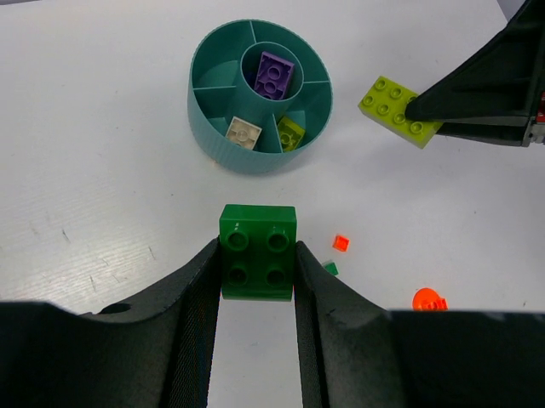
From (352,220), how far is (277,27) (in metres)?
0.247

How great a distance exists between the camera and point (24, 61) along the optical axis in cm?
35.8

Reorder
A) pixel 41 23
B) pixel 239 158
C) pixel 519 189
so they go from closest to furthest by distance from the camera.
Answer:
pixel 239 158, pixel 41 23, pixel 519 189

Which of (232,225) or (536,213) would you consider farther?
(536,213)

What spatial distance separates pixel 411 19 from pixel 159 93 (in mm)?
427

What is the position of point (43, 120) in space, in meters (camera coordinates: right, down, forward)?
(-0.244, -0.092, 0.353)

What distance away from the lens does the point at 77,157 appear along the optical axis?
14.00 inches

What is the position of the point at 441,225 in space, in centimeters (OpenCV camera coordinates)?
(24.6, 2.8, 47.9)

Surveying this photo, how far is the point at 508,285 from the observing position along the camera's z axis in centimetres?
49.5

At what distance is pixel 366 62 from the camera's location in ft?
1.627

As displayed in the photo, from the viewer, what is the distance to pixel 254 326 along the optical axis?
376 millimetres

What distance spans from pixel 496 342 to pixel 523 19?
10.22 inches

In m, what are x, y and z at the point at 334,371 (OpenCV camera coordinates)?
(0.011, 0.030, 0.060)

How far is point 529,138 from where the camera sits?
236 millimetres

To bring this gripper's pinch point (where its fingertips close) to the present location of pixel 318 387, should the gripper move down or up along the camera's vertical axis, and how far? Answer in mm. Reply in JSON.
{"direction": "down", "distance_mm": 22}

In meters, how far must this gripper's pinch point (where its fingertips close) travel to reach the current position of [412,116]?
0.174

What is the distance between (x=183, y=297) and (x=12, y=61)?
414mm

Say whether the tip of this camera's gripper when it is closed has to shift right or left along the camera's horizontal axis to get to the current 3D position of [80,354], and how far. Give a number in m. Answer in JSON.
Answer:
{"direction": "left", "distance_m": 0.020}

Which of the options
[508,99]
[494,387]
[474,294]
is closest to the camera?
[494,387]

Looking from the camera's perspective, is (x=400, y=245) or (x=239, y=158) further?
(x=400, y=245)

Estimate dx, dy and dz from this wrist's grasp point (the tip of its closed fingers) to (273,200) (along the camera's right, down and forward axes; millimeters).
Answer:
(9, -25, 262)

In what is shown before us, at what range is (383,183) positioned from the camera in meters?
0.463

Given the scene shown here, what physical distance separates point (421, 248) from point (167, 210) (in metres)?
0.341

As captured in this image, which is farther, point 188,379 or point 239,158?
point 239,158

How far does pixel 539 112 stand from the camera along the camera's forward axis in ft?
0.679

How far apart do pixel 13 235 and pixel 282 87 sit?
30.4 cm

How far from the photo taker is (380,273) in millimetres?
435
